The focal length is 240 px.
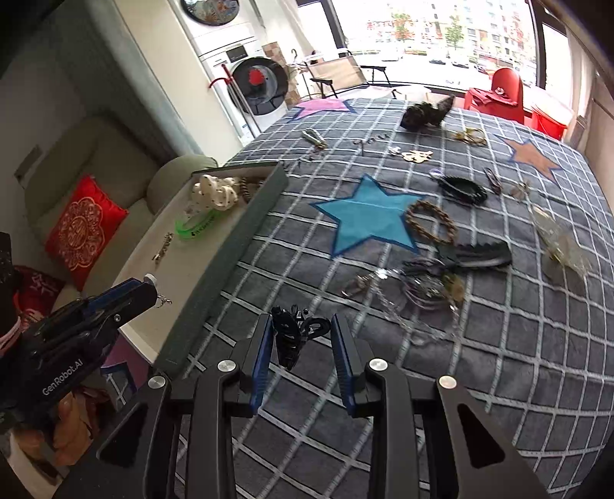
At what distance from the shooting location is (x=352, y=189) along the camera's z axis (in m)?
0.279

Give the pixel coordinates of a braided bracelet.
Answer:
[432, 223]

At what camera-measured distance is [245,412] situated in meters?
0.065

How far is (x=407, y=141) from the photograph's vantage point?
31.0 centimetres

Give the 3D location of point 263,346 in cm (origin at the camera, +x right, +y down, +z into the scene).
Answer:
(-1.5, 3.5, 9.3)

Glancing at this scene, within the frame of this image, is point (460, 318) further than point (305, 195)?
No

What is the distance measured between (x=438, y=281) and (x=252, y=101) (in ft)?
6.024

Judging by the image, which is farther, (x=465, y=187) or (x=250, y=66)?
(x=250, y=66)

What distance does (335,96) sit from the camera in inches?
45.68

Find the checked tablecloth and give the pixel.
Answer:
[499, 346]

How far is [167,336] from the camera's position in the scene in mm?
190

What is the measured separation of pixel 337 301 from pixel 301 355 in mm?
56

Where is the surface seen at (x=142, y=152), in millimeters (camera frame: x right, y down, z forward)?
(-772, -541, 875)

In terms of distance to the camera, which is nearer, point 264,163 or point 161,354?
point 161,354

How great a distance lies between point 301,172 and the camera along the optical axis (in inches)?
13.09

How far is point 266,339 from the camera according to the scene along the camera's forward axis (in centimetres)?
9.9

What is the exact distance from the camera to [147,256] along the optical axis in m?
0.334

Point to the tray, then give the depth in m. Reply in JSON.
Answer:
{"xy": [246, 230], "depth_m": 0.266}

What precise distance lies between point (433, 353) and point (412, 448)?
0.134 meters

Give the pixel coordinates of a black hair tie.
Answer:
[462, 190]

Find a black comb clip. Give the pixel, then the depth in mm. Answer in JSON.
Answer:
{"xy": [476, 255], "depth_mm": 175}

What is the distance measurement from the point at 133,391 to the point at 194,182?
36.5 cm
